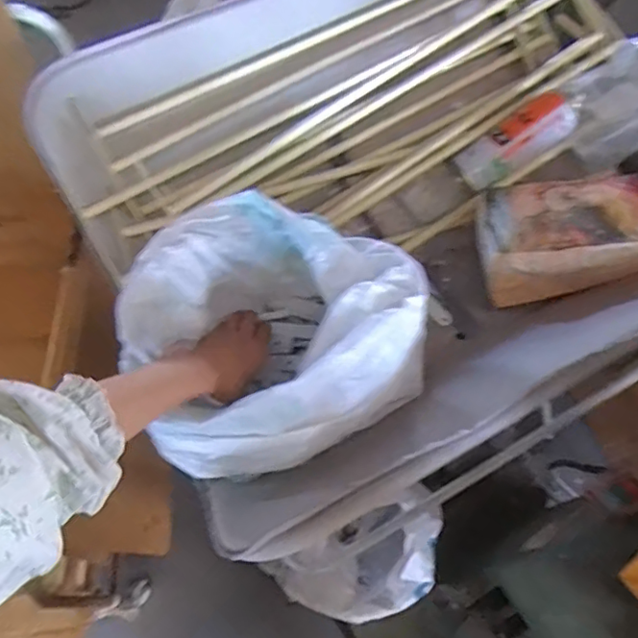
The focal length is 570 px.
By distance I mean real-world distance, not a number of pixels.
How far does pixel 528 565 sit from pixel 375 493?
1.736 feet

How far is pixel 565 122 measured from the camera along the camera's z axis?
0.763 m

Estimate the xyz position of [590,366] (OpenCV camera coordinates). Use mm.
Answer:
(259, 45, 547)

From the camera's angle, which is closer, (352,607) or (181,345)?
(181,345)

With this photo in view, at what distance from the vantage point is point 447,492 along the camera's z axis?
0.711 meters

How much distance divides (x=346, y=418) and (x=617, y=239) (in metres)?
0.359

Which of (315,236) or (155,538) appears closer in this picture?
(315,236)

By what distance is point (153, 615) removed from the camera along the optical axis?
4.050 feet

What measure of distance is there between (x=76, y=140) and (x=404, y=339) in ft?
1.671

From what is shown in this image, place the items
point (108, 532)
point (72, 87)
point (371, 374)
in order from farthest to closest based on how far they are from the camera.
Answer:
point (108, 532)
point (72, 87)
point (371, 374)

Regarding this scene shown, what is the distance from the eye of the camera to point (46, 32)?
0.863 m

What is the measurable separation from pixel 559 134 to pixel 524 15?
8.94 inches

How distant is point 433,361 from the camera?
681 millimetres

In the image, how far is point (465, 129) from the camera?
0.783 meters

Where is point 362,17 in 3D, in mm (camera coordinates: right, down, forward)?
(63, -435, 829)

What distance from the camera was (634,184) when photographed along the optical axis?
692 mm

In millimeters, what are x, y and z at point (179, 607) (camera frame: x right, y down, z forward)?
(-306, 631, 1255)

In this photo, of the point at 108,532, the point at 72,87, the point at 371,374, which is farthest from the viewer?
the point at 108,532

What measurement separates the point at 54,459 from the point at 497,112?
694 mm

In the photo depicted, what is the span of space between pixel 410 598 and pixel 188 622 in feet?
1.748

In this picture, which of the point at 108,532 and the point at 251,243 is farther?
the point at 108,532

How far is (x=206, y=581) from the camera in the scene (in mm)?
1276
